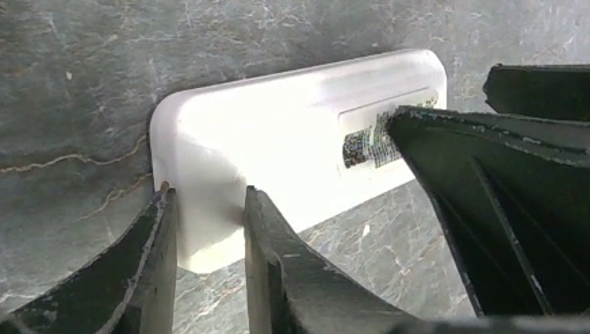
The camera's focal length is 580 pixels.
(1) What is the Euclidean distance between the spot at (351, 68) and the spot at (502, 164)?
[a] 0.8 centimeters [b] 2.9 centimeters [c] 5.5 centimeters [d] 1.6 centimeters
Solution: [c]
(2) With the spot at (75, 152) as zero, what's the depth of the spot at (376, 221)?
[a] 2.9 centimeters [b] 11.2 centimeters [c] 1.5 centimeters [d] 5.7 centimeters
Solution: [b]
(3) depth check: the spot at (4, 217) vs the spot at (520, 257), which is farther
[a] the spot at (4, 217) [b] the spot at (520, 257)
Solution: [b]
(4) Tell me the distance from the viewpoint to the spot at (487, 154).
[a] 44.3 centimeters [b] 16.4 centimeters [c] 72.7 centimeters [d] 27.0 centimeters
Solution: [b]
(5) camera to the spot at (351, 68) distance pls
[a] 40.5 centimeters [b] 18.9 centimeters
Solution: [b]
